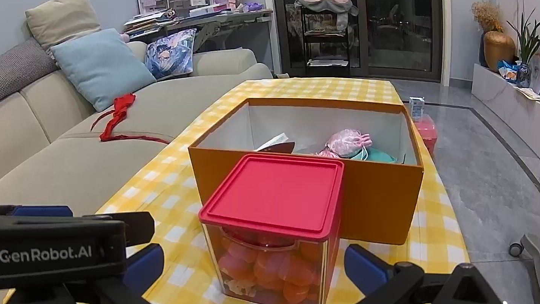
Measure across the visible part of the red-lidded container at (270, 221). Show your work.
Actual size: about 16.5 cm
Edges: (262, 303), (275, 155)
Size in the image = sqrt((275 - 262)^2 + (303 - 155)^2) = 149 px
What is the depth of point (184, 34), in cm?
145.6
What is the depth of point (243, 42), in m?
2.630
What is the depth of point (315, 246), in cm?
21.8
